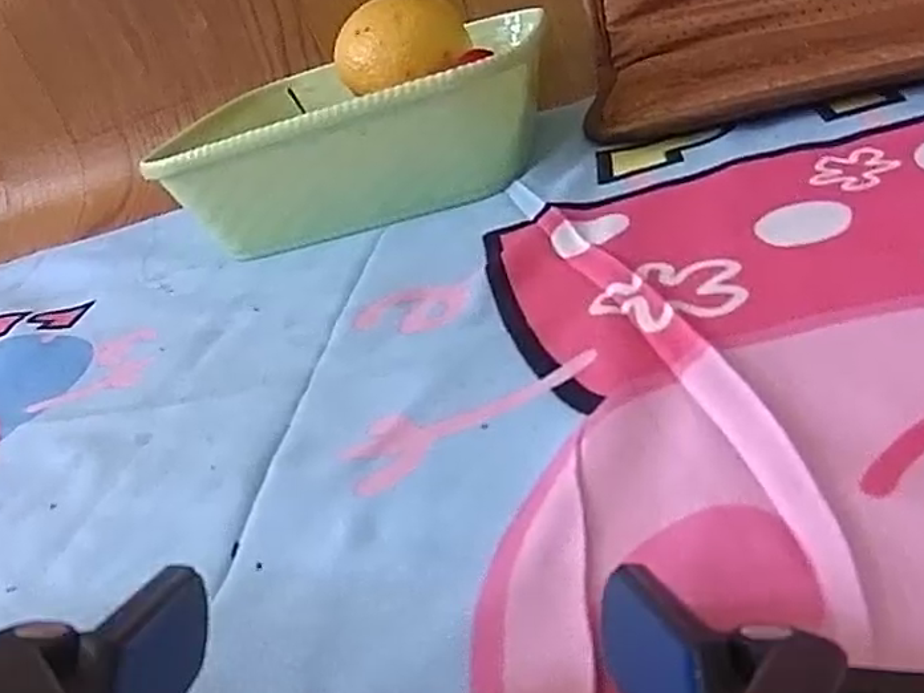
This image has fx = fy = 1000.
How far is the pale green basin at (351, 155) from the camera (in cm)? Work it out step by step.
Actual size ≈ 14.9 cm
Edge pixels: (174, 199), (535, 93)
Size in the image = sqrt((535 - 174)^2 + (199 - 93)^2) = 376 px
Distance = focal length * actual size / size in the image = 1000 * 14.9 / 376 = 39.6 cm
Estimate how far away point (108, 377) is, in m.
0.344
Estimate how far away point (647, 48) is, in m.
0.467
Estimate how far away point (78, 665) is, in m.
0.090
